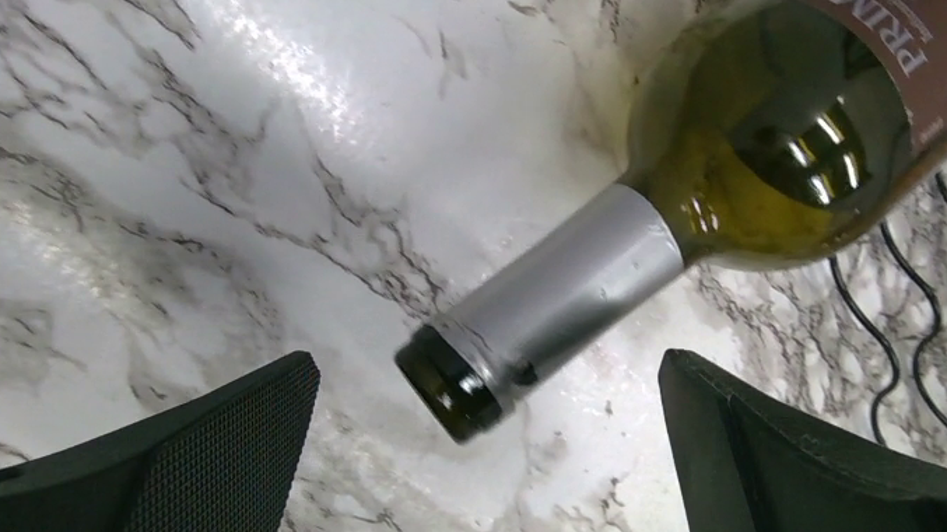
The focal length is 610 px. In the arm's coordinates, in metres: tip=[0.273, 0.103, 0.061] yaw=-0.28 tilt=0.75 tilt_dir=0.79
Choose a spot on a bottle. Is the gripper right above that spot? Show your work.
Bottle: pixel (821, 87)
Where the gripper would land: (486, 363)
Gap right in the picture ≈ 0.070 m
Gap up in the picture ≈ 0.066 m
Picture right, in the arm's axes = (cos(yaw), sin(yaw)) = (cos(-0.28), sin(-0.28)) = (0.961, -0.276)
Picture up, in the arm's axes = (-sin(yaw), cos(yaw)) = (0.276, 0.961)
Move = gap right × picture right + gap up × picture up = 0.070 × (0.961, -0.276) + 0.066 × (0.276, 0.961) = (0.085, 0.044) m
New position = tip + move = (0.273, 0.103) + (0.085, 0.044) = (0.358, 0.147) m
Length of the move = √(0.085² + 0.044²) = 0.096 m
Lined up (within 0.02 m)? 0.096 ≥ 0.02, so no
